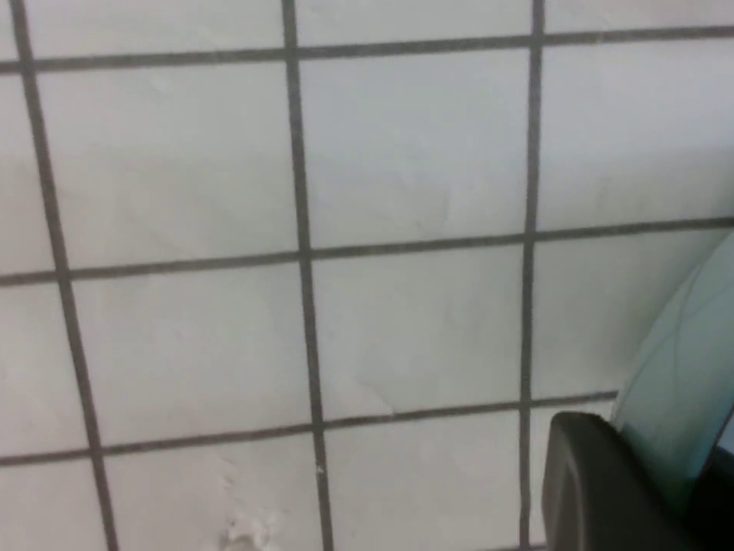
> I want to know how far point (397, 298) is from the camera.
144 mm
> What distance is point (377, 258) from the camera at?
141 mm
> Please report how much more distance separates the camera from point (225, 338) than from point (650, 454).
38 mm
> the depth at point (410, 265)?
142 mm
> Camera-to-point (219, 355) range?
142 mm
